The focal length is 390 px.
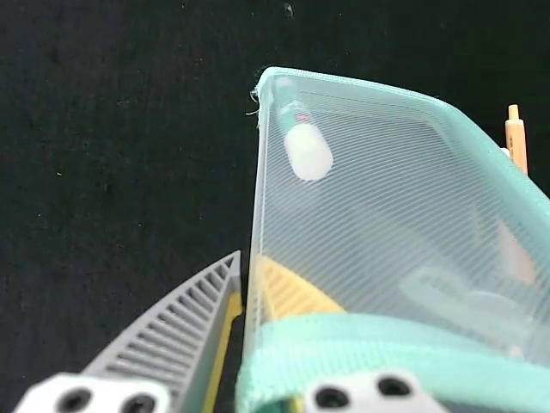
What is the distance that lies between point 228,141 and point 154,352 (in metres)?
0.168

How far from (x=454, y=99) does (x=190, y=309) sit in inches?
9.04

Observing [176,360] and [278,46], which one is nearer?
[176,360]

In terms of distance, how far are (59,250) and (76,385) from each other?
183mm

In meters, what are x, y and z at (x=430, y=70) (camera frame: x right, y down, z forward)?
(0.107, -0.085, 0.256)

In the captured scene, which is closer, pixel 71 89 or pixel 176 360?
pixel 176 360

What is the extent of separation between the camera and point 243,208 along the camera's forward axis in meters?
0.244

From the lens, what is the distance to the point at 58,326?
23.5 cm

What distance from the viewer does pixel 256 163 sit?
0.244 meters

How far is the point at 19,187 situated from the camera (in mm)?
233

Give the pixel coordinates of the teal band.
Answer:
(388, 353)

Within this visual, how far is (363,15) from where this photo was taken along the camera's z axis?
0.252 meters

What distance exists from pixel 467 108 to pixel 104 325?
0.268 metres

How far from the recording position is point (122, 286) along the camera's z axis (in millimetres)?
238

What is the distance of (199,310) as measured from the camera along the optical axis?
0.350 ft

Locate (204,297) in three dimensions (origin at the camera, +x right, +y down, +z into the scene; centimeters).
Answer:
(-1.8, 2.7, 11.2)

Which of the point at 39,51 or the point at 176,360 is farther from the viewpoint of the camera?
the point at 39,51

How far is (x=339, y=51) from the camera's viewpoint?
0.251 metres
